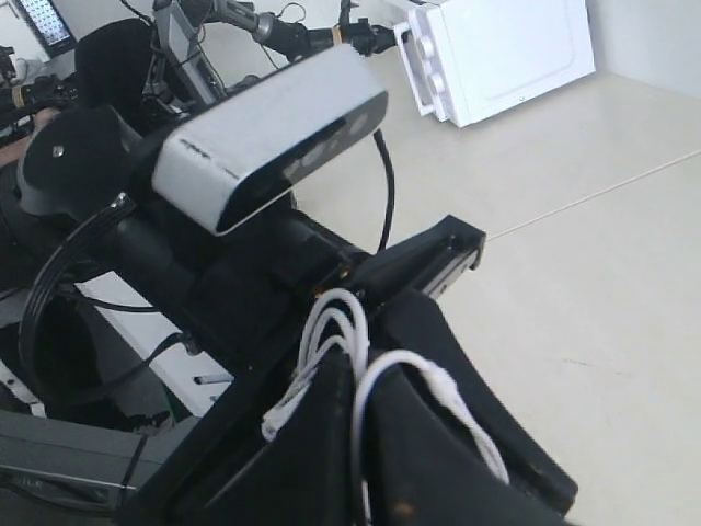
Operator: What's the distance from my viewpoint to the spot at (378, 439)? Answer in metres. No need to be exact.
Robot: Its depth is about 0.08 metres.
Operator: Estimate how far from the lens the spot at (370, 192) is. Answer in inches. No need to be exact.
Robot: Approximately 43 inches.
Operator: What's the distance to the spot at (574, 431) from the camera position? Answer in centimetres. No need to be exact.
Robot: Roughly 51 centimetres.
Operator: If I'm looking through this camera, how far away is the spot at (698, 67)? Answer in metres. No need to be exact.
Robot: 0.87 metres from the camera.
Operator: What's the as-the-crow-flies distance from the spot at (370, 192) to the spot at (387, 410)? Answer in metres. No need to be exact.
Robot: Best guess: 1.02 metres.
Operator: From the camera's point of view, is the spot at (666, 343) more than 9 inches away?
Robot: yes
